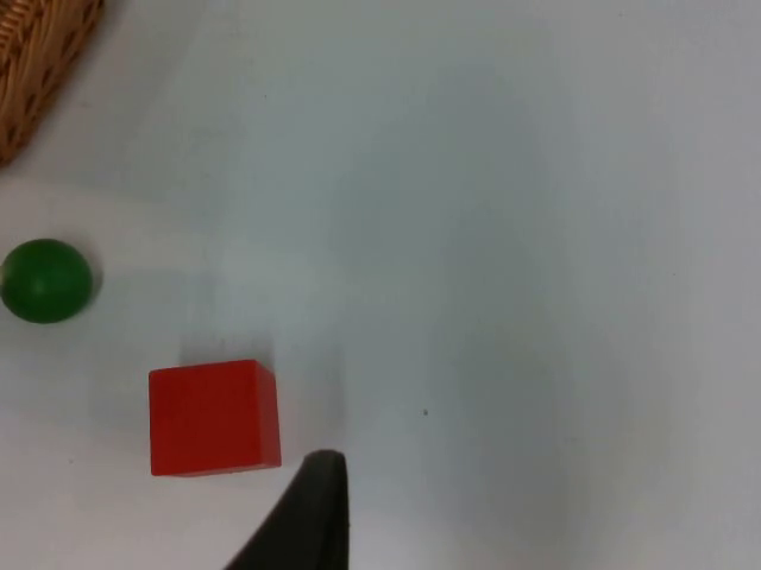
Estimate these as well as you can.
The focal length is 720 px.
Is the 3 centimeters finger gap wide enough to fit the red cube at [212, 410]?
a. Yes
b. No
-> b
I need the image direction: is the red cube at [212, 410] up or down from the basket at [45, 35] in this shot?
a. down
b. up
-> a
The basket at [45, 35] is fixed in place; which horizontal direction should the red cube at [212, 410] be shifted to reach it?
a. left
b. right
-> a
If the robot picked up the green ball, which way would it have to carry it in the image to reach the red cube at [212, 410], down or up?
a. down
b. up
-> a
